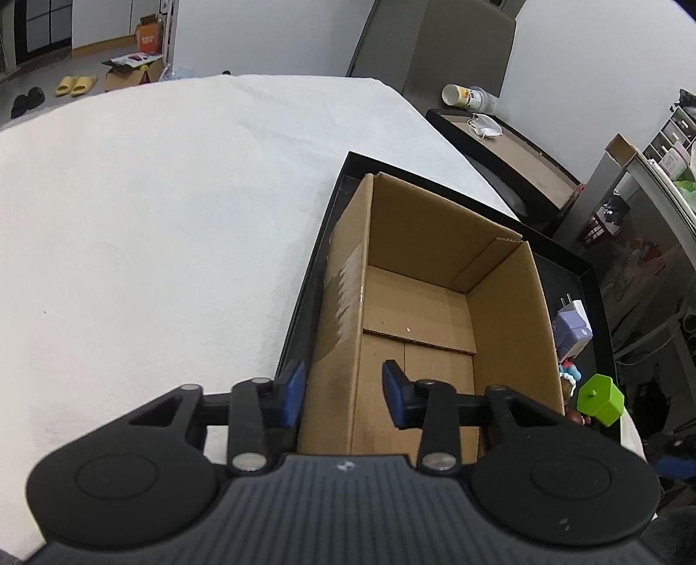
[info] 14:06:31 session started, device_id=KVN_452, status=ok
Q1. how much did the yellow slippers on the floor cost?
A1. i can't tell what they cost just from a photo.

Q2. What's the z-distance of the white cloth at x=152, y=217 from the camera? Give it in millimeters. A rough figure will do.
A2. 277 millimetres.

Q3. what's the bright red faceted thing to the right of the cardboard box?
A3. it's bright green, not red.

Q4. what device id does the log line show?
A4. KVN_452

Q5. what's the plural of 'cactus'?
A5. cacti, or cactuses

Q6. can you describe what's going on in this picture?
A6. a black two-fingered gripper is held over an open, empty cardboard box on a table with a white covering. a few small items sit to the right of the box, and there are slippers and some boxes on the floor in the background.

